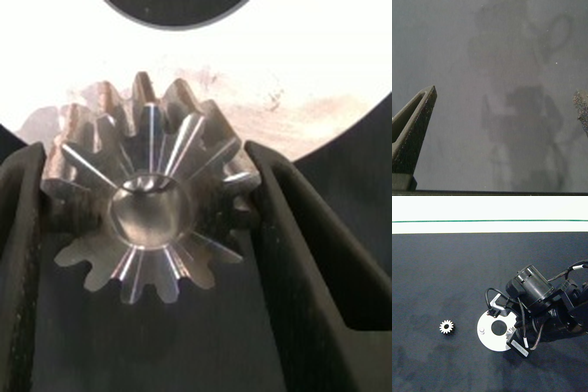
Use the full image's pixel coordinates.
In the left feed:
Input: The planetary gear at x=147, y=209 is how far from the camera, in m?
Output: Around 0.11 m.
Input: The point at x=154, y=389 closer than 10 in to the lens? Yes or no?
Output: Yes.
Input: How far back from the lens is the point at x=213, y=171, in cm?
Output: Around 11 cm.
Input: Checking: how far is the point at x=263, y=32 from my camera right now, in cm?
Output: Around 14 cm.
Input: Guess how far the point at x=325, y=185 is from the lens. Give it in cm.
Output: Around 17 cm.
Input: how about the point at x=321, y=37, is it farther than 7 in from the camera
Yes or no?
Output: No.
